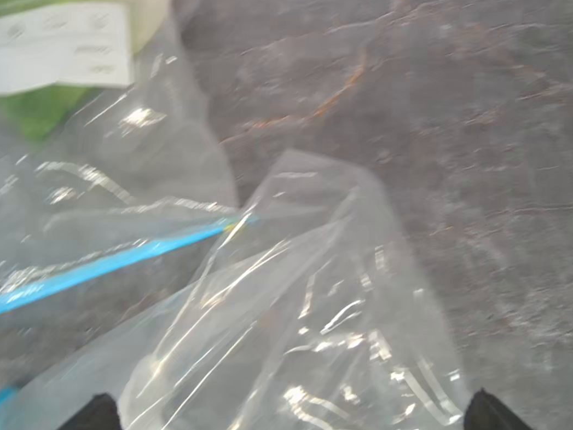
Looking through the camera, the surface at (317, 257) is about 0.276 meters away.
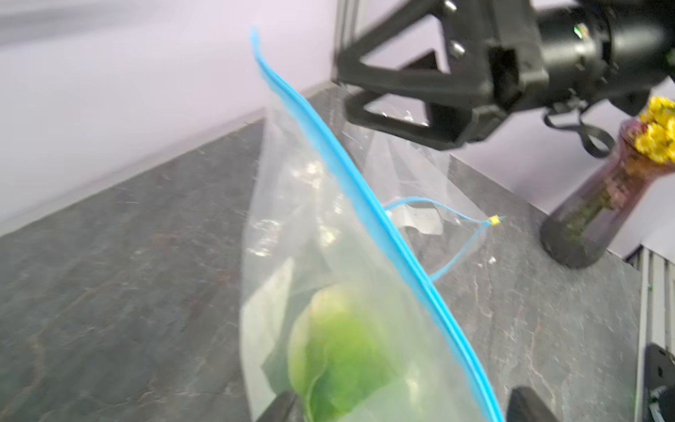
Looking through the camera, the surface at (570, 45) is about 0.160 meters away.
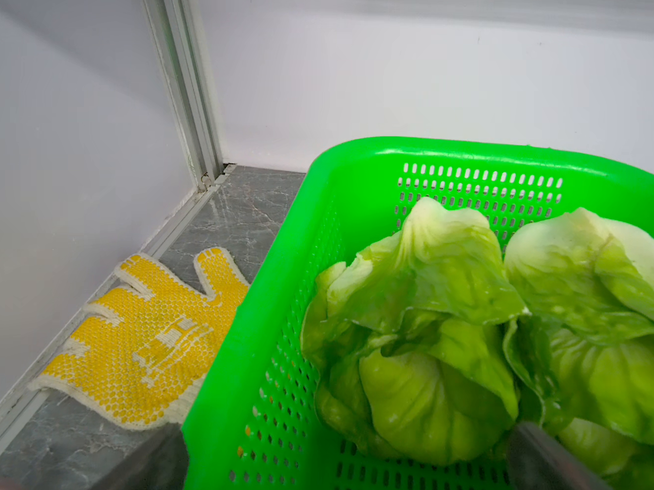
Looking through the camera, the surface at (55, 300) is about 0.303 meters away.
